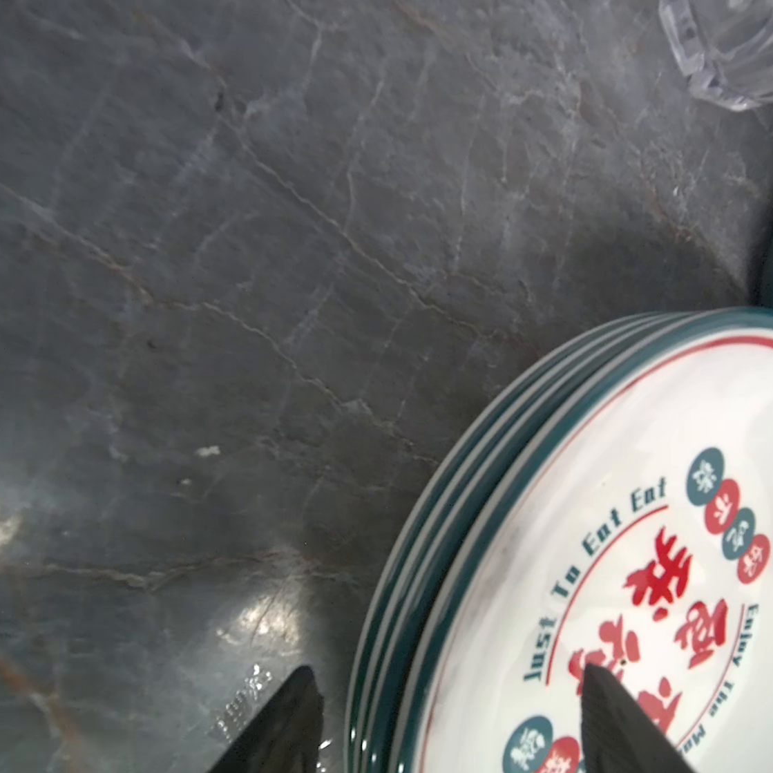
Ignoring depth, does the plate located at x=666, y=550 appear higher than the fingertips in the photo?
yes
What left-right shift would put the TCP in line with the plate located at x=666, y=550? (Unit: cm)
7.1 centimeters to the right
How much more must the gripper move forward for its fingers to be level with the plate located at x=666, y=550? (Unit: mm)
54 millimeters
